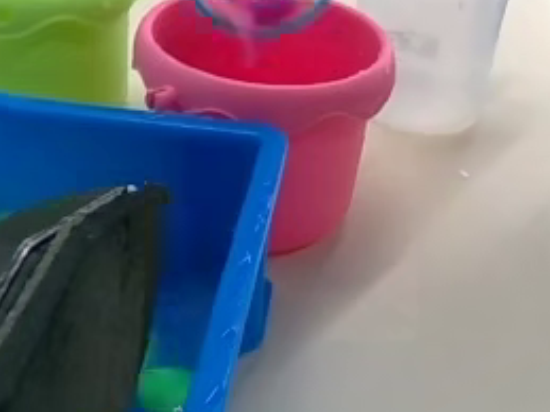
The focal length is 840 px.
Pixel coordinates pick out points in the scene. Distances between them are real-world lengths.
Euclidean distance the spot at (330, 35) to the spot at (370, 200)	8.5 cm
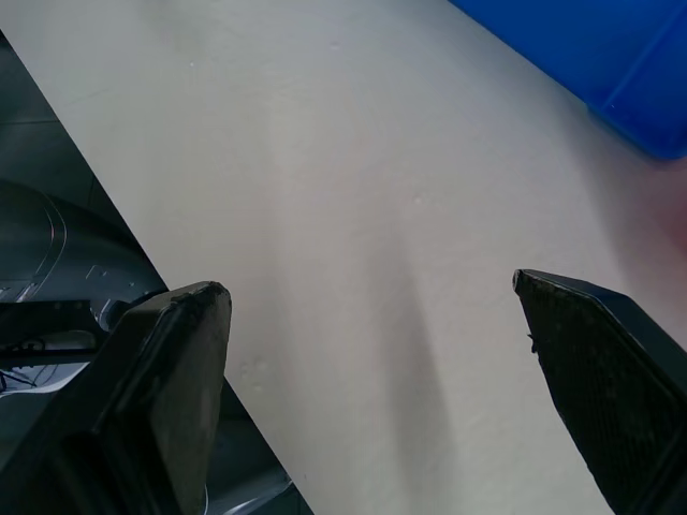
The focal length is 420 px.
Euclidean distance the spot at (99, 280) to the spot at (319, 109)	34.4 cm
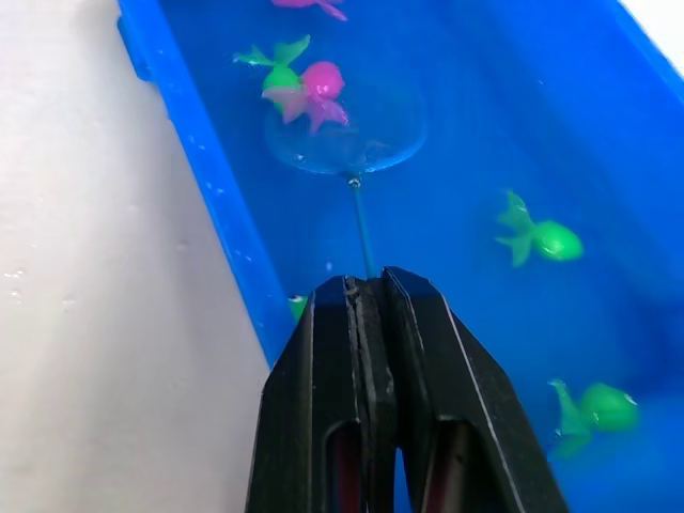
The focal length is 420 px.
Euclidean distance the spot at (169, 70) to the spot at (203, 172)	4.0 cm
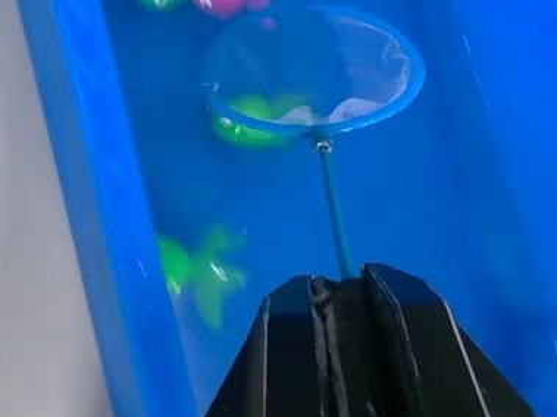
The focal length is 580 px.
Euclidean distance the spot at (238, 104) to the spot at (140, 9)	4.5 cm
